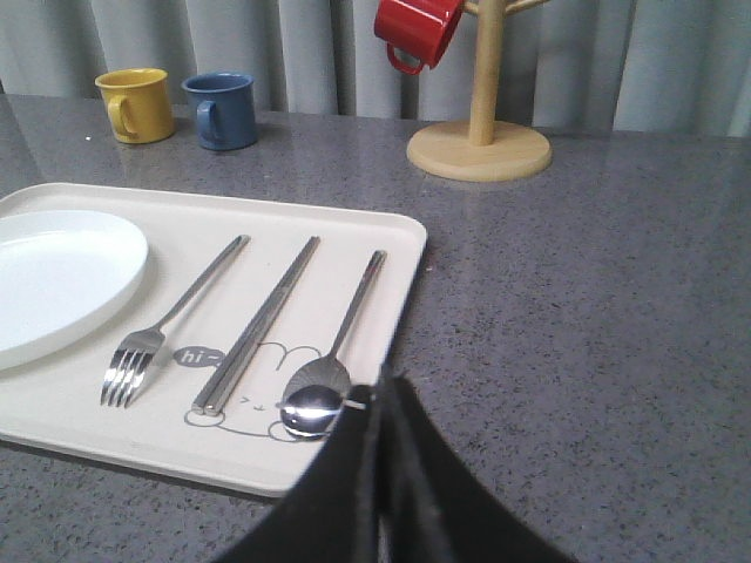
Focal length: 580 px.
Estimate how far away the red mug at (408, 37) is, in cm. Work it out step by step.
Real span ≈ 6.7 cm
Edges: (380, 37), (451, 37)
Apparent span = 451 - 380 = 71 px
Distance = focal length * real span / apparent span = 580 * 6.7 / 71 = 54.7 cm
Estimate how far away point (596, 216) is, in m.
0.49
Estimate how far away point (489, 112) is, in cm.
58.8
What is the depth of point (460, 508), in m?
0.07
